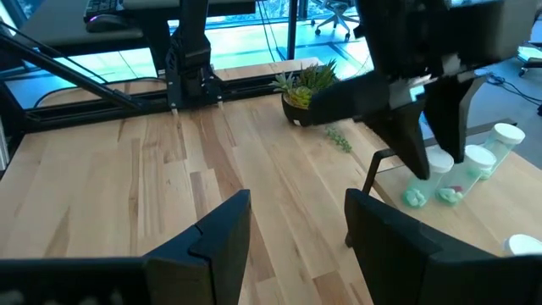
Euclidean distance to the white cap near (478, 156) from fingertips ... 8.6 inches
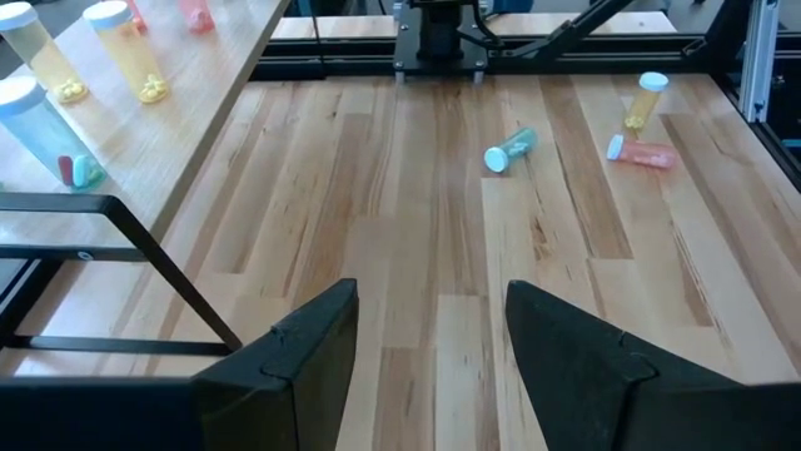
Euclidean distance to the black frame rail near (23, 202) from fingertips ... 8.0 inches
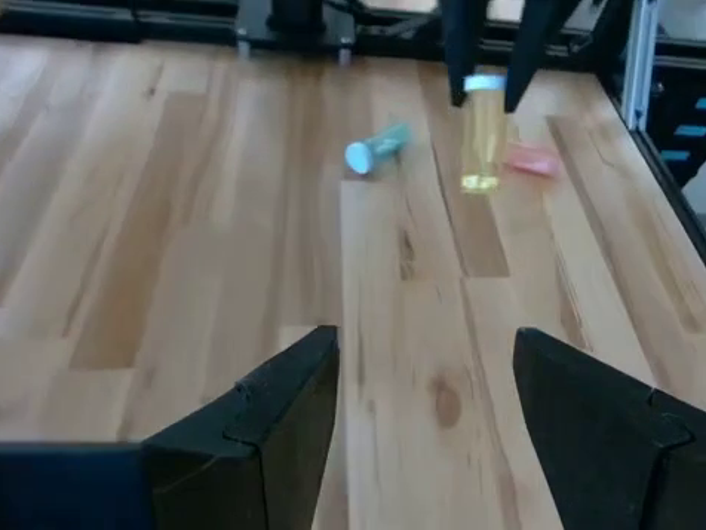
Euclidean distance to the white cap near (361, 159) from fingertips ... 12.6 inches
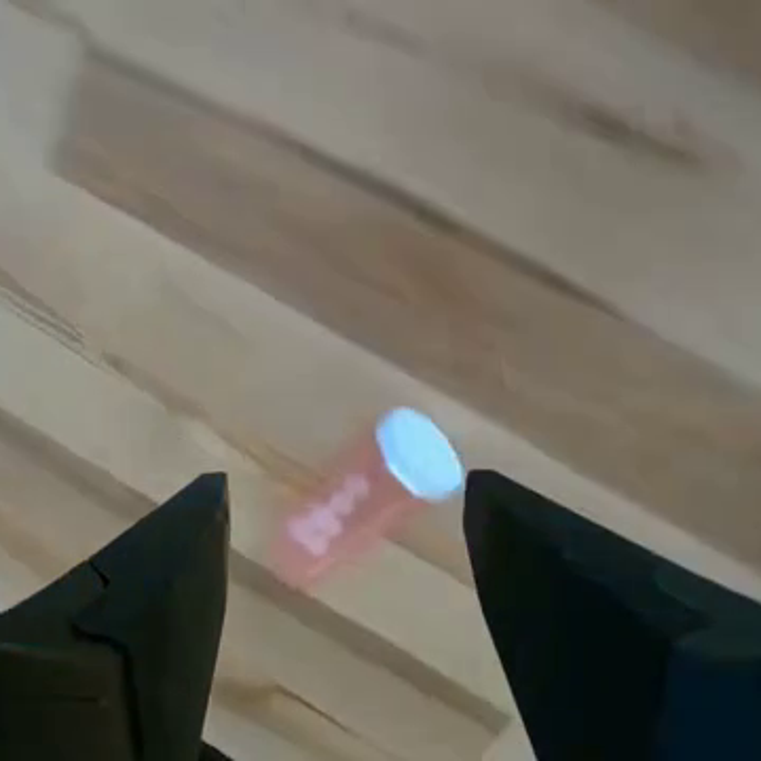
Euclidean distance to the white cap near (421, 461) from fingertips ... 4.2 inches
